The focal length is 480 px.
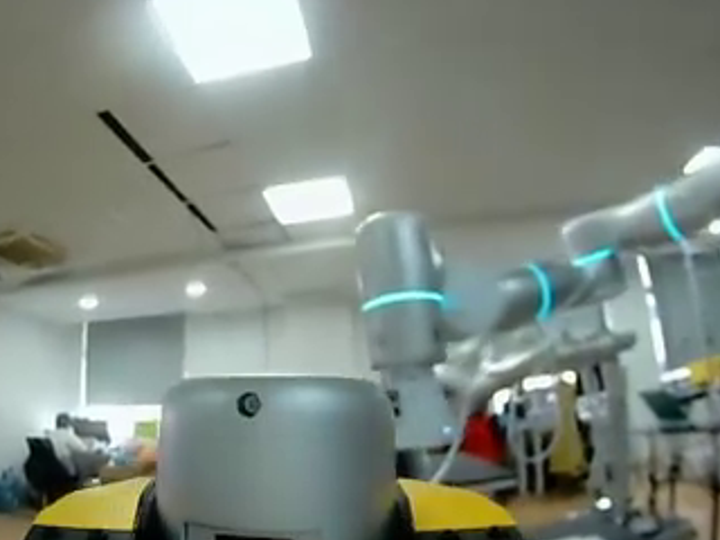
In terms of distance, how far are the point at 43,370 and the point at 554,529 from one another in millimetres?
5710

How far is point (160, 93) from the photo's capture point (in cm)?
222.3

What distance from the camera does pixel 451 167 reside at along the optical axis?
332.4cm

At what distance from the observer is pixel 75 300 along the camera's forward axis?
4569mm

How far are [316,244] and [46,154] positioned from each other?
7.905 feet

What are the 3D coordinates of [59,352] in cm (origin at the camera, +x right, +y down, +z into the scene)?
(-365.1, 101.7, 495.7)

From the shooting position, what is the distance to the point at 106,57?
1888mm

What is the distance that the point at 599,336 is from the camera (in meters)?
1.996

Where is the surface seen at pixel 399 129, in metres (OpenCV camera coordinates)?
(0.259, -0.863, 2.857)

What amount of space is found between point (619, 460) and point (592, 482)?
0.588ft

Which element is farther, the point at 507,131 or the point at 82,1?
the point at 507,131

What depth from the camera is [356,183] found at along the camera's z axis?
11.168 feet

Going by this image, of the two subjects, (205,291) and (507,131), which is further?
(205,291)

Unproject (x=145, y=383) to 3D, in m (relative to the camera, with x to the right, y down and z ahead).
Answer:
(-2.394, 1.295, 4.881)

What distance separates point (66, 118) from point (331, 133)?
5.173 feet

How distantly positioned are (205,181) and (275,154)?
550 millimetres

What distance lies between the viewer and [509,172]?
3443 millimetres

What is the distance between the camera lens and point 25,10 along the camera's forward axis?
1.464m

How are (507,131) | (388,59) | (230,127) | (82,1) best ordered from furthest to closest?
(507,131)
(230,127)
(388,59)
(82,1)

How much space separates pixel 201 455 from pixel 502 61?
267.8cm

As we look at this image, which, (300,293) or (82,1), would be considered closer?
(82,1)

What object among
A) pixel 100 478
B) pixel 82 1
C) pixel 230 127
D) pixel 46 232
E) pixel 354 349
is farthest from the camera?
pixel 354 349

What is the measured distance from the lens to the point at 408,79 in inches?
95.73
